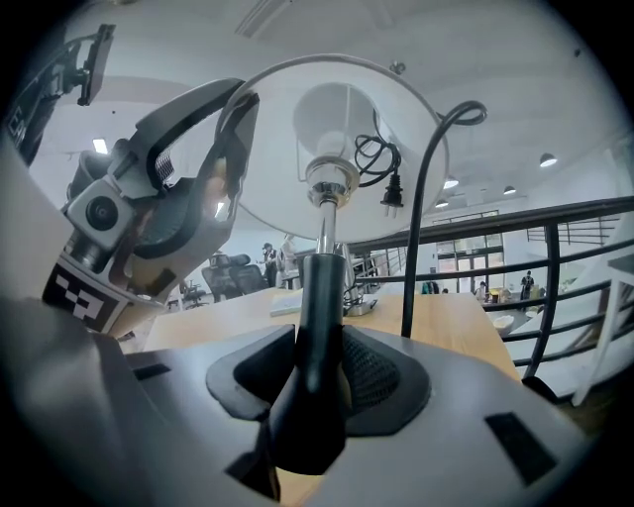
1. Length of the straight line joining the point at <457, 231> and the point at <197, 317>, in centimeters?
125.1
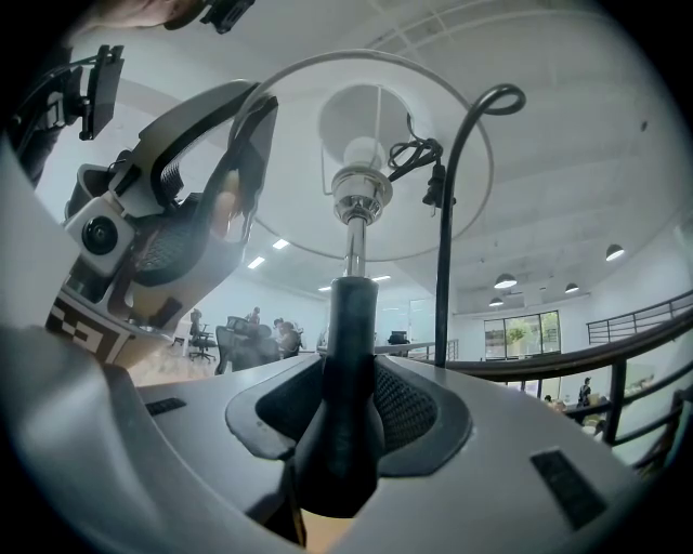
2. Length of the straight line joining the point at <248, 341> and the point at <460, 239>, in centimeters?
471.6
